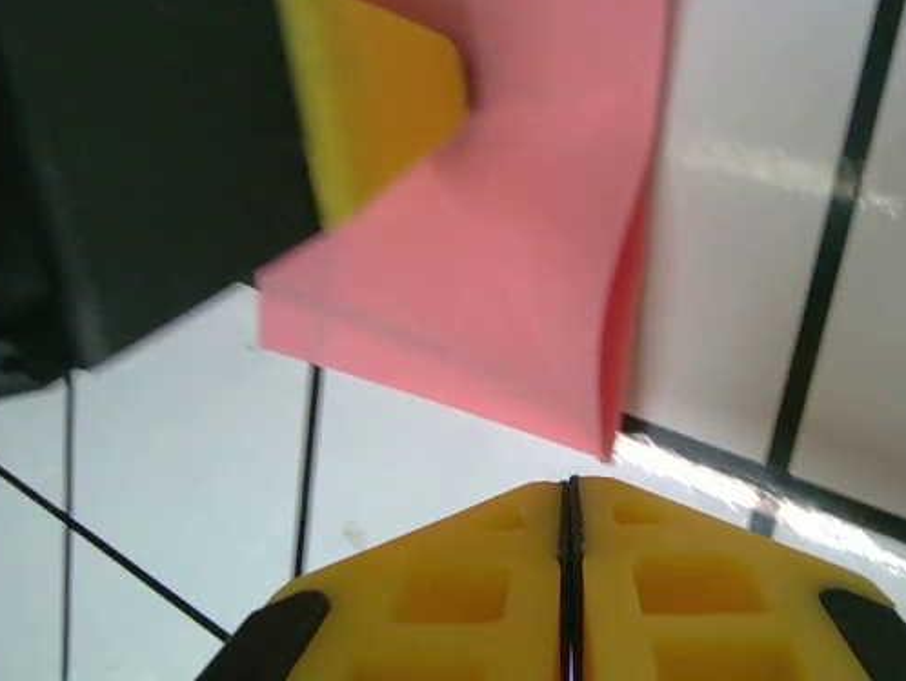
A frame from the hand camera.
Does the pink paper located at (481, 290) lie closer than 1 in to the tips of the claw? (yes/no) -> no
